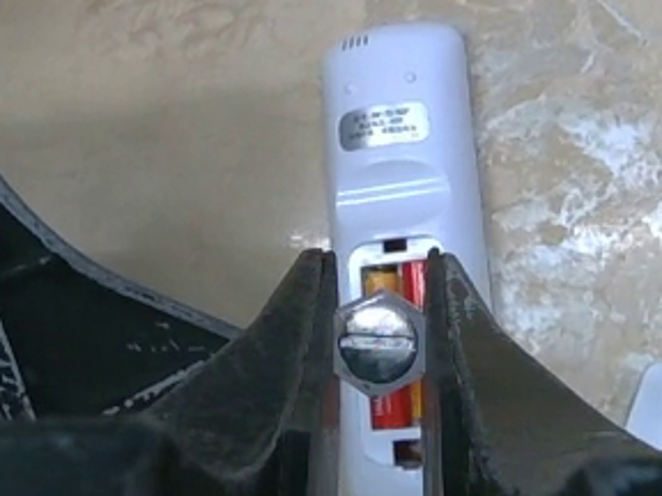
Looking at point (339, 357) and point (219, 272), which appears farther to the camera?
point (219, 272)

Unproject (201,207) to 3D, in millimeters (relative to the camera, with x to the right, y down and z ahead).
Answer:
(-42, -14, 298)

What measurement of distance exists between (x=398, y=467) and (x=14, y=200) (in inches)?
4.74

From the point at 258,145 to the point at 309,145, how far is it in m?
0.02

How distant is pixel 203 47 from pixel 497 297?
0.13m

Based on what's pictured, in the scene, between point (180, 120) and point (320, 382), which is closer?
point (320, 382)

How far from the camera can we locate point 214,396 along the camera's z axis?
0.297 ft

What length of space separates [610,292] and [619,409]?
0.105ft

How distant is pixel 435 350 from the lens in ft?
0.34

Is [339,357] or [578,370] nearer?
[339,357]

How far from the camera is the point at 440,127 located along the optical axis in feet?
0.84

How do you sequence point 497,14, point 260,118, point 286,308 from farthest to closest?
point 260,118, point 497,14, point 286,308

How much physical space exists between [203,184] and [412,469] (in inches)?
4.54

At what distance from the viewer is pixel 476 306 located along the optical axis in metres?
0.12

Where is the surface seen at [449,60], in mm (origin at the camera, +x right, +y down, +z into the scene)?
(35, -55, 261)

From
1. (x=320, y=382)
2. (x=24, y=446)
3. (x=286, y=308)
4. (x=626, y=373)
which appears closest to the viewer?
(x=24, y=446)

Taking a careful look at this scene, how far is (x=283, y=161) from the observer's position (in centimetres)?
29.1

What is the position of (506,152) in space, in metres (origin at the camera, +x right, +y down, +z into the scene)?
(0.053, -0.029, 0.268)

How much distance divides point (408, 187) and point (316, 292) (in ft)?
0.44

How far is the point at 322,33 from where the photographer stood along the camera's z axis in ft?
0.96

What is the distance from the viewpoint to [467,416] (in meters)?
0.08

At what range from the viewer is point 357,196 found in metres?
0.26

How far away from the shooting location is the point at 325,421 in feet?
0.31
